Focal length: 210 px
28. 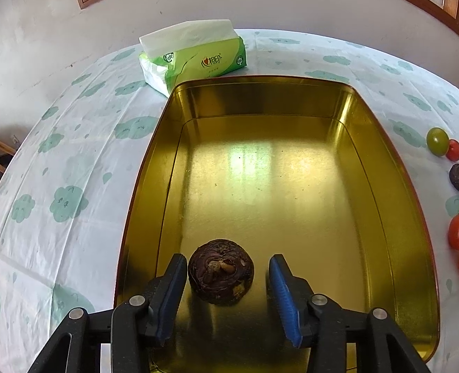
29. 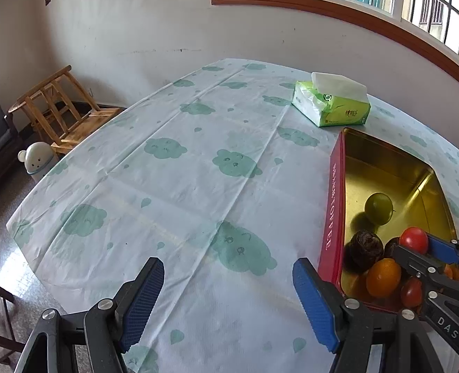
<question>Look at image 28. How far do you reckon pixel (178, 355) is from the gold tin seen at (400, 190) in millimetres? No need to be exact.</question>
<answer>Approximately 185 millimeters.</answer>
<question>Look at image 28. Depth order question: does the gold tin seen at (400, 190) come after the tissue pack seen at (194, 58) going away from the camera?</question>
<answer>No.</answer>
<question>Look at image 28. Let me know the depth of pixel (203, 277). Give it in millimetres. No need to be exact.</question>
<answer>Approximately 111 millimeters.</answer>
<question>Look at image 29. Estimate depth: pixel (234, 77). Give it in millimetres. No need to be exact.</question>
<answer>Approximately 503 millimeters.</answer>
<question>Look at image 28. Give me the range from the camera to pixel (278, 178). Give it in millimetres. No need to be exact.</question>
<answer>Approximately 173 millimeters.</answer>
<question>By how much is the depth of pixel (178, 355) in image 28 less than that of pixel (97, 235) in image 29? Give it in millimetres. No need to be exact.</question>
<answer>94 millimeters.</answer>
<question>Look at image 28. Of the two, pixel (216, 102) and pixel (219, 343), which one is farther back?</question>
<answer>Pixel (216, 102).</answer>
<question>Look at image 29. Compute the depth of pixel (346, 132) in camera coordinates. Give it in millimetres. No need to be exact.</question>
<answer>Approximately 260 millimeters.</answer>
